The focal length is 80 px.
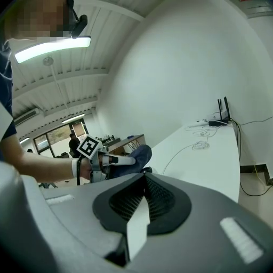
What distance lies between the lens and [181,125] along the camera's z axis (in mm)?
981

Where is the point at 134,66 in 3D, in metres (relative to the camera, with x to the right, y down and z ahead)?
(-0.064, -1.194, 1.129)

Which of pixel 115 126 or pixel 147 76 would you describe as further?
pixel 115 126

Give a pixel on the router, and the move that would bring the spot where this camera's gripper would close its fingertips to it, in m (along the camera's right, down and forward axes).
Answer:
[220, 121], offset (0.641, -0.166, 0.323)

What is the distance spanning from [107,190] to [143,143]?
1.727 metres

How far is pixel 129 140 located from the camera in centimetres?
166.8

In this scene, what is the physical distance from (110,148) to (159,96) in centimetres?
128.8

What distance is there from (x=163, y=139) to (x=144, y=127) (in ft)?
1.490

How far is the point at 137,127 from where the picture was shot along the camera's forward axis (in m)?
1.751

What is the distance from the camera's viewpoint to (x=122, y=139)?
2606mm

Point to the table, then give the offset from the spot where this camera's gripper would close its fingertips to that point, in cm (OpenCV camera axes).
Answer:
(211,159), offset (30.9, 5.4, 14.5)

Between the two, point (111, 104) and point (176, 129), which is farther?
point (111, 104)

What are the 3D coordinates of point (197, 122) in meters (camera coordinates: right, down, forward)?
(0.678, -0.151, 0.743)

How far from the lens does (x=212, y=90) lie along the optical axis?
0.520m

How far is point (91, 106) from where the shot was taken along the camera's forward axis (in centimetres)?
378.5

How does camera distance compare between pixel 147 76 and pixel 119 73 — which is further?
pixel 119 73

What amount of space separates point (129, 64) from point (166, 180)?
1.755 m

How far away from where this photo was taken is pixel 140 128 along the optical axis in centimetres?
168.9

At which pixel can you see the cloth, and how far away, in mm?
(141, 154), 261 mm

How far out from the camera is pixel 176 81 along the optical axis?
77.2cm
